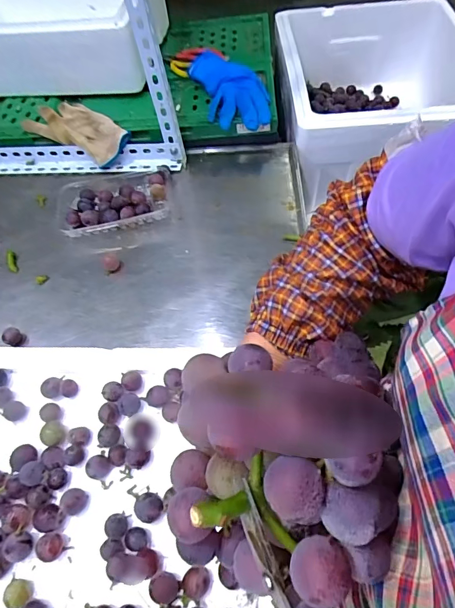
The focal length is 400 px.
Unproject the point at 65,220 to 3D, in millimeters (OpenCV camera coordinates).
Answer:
(-259, -132, 641)

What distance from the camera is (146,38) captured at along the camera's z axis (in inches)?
21.88

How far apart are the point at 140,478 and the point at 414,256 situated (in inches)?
13.39

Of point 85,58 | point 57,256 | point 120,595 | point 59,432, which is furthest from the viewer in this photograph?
point 85,58

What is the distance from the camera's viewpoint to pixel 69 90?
2.526 feet

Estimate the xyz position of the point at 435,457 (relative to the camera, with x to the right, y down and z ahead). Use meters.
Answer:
(0.101, 0.075, 0.196)

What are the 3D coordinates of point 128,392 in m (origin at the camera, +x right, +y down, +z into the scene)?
(-0.113, 0.101, 0.460)

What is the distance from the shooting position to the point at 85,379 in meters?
0.486

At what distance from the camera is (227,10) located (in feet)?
7.259

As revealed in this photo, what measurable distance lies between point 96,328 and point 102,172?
0.311 m

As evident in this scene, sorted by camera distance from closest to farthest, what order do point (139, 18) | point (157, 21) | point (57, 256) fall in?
point (139, 18)
point (57, 256)
point (157, 21)

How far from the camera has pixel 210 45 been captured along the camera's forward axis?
2.669ft

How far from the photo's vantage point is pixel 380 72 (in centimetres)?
91.1

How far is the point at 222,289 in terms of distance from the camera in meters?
0.559

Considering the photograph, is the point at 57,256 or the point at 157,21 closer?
the point at 57,256

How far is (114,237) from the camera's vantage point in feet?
2.060

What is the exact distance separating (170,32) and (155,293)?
638 mm

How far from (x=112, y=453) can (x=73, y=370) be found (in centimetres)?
12.2

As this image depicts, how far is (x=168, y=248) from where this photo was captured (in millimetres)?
608

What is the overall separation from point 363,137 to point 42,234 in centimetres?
54.4

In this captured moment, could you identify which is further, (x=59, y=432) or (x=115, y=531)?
(x=59, y=432)

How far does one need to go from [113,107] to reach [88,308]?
415 millimetres
